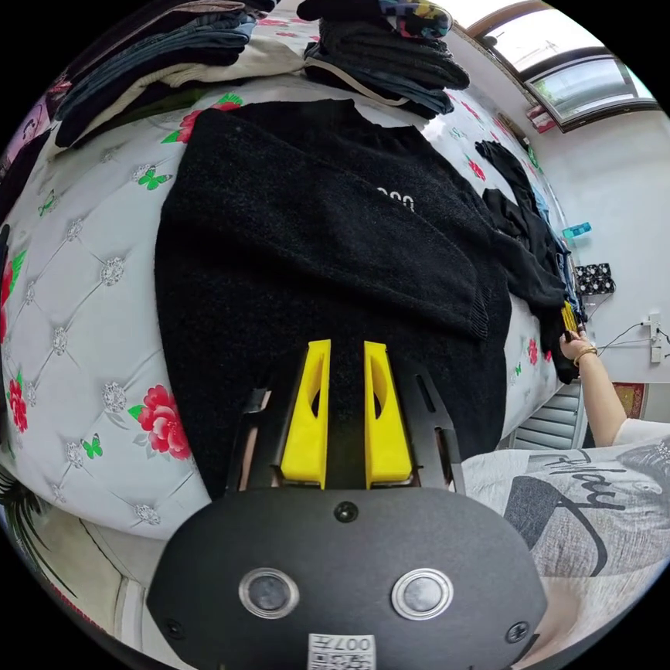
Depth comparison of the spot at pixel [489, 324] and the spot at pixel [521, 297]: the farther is the spot at pixel [521, 297].
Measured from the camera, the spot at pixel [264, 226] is 8.0 in away.
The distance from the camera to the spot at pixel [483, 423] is 12.4 in.
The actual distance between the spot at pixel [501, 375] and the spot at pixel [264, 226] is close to 18.1 in.
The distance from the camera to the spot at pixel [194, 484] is 7.1 in.
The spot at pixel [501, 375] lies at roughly 13.4 in from the camera.
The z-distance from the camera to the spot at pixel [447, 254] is 11.4 in.
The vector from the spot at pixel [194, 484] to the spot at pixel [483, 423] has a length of 17.8 in.
